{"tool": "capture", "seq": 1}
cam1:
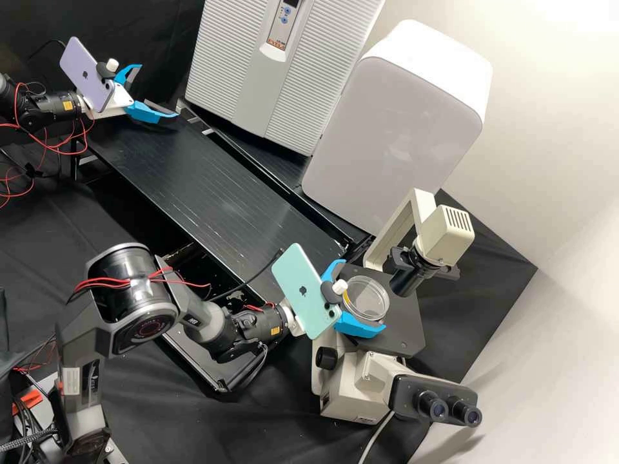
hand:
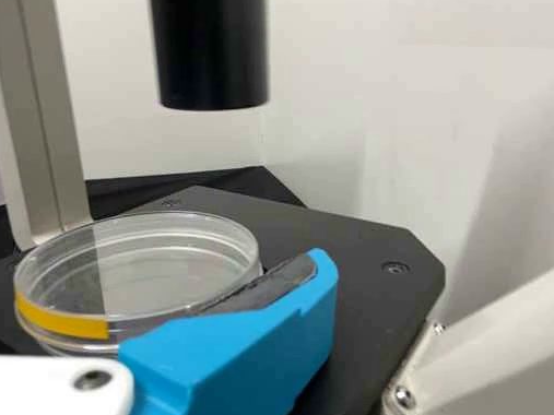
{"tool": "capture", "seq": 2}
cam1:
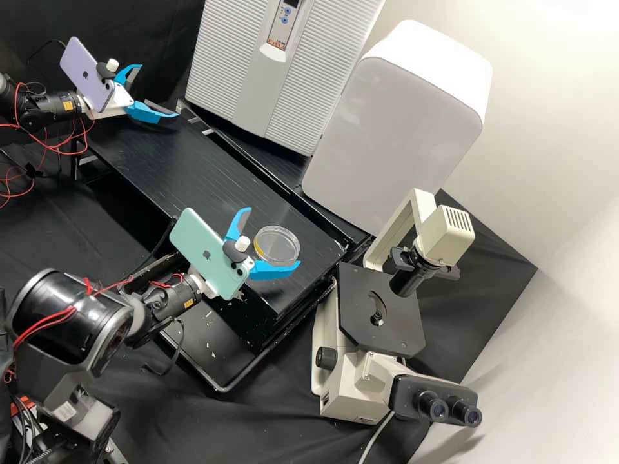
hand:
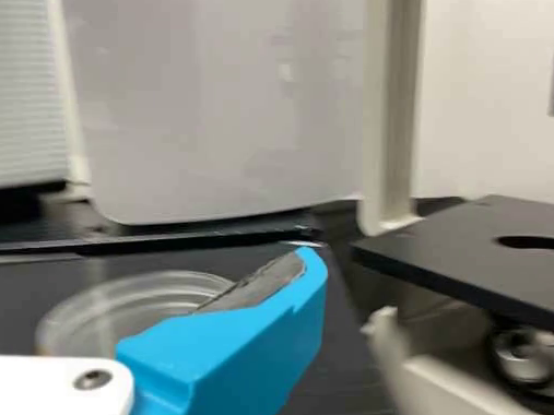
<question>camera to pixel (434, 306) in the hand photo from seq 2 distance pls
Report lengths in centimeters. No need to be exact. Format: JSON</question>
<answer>{"result_cm": 34}</answer>
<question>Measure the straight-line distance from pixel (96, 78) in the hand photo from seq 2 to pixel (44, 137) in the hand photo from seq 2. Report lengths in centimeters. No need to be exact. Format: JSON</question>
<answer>{"result_cm": 12}</answer>
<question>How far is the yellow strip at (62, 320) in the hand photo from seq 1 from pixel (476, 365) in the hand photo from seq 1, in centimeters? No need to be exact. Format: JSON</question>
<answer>{"result_cm": 13}</answer>
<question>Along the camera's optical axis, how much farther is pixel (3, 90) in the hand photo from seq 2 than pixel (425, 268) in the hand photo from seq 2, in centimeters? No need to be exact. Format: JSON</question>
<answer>{"result_cm": 19}</answer>
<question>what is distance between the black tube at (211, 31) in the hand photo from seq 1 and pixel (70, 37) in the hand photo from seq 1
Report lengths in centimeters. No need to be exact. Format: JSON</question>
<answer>{"result_cm": 94}</answer>
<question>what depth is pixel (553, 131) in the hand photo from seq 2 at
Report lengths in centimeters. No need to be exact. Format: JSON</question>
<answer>{"result_cm": 79}</answer>
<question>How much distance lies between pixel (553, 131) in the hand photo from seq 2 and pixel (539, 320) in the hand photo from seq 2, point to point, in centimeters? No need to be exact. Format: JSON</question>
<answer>{"result_cm": 67}</answer>
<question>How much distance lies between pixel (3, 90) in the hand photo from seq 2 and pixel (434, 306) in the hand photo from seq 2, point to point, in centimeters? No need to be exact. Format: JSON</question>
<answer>{"result_cm": 42}</answer>
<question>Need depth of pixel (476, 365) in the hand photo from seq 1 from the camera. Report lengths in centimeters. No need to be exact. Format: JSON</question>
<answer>{"result_cm": 15}</answer>
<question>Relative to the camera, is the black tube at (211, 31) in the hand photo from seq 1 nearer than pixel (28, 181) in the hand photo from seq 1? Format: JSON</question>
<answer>{"result": true}</answer>
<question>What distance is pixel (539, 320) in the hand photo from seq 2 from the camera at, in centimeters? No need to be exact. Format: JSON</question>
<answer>{"result_cm": 23}</answer>
